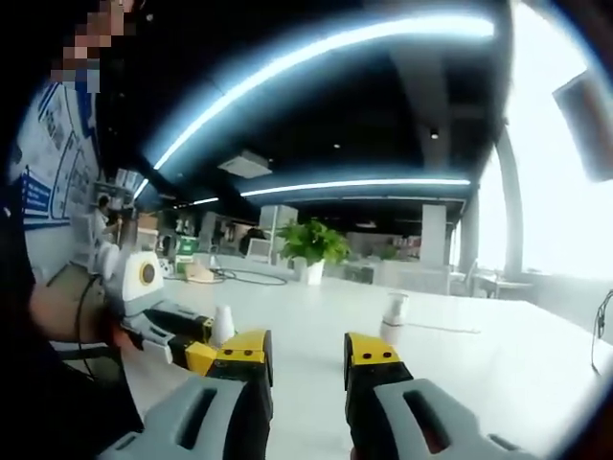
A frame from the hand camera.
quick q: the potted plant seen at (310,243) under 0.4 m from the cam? no
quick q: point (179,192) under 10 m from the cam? yes
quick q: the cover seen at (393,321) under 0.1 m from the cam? no
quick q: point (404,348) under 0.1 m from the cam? no
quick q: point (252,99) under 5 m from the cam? yes
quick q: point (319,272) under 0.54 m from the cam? no
